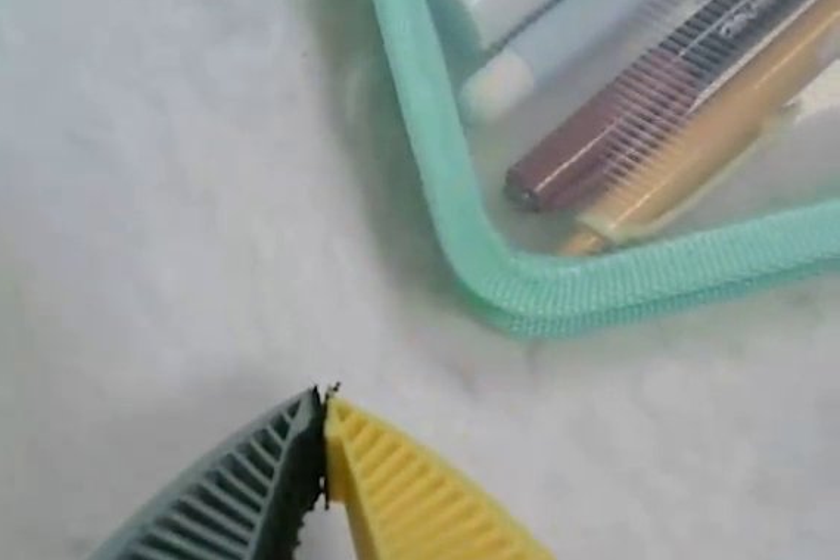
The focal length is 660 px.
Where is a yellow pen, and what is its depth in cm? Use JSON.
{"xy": [655, 189], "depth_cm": 13.7}
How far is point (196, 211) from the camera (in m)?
0.154
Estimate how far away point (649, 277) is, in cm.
13.2
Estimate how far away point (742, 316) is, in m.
0.139
